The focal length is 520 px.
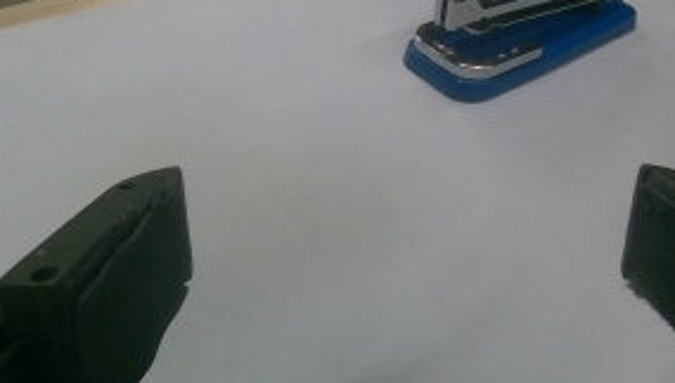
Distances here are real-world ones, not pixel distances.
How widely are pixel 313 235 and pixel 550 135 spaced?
0.114 meters

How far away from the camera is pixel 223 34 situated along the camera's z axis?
0.991 feet

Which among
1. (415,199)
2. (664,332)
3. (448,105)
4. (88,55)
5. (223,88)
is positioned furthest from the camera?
(88,55)

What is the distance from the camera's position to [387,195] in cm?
20.2

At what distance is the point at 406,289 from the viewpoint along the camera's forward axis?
172 mm

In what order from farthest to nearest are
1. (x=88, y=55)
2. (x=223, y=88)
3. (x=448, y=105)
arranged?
(x=88, y=55)
(x=223, y=88)
(x=448, y=105)

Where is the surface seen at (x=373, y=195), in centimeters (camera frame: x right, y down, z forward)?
(1.4, 0.1, 20.2)

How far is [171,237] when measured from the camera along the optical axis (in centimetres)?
8.3

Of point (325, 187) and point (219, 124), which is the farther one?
point (219, 124)

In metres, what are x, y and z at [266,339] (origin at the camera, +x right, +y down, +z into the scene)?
(-0.022, 0.045, 0.162)

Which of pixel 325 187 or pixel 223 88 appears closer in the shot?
pixel 325 187

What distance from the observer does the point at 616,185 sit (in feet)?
0.651

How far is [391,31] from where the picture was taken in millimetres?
294

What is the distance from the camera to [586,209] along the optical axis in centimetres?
19.0

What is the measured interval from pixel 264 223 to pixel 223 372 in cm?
5.8

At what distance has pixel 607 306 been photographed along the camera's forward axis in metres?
0.162

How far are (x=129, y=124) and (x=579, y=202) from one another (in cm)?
20.0

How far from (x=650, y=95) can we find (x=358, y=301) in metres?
0.178

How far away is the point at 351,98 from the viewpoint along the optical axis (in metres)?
0.249

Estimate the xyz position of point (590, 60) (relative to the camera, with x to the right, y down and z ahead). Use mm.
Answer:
(134, -69, 262)

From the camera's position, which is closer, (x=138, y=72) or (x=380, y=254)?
(x=380, y=254)

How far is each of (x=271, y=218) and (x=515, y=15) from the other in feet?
0.519
